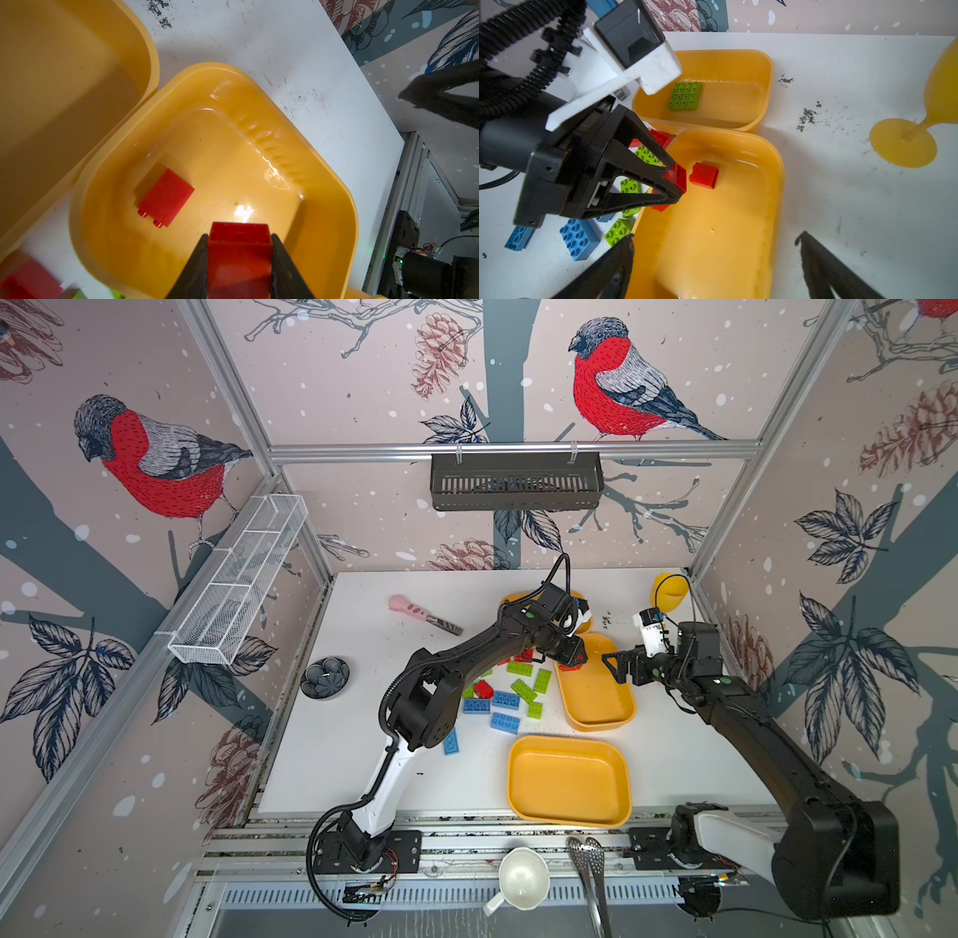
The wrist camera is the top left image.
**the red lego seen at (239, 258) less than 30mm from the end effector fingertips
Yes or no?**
yes

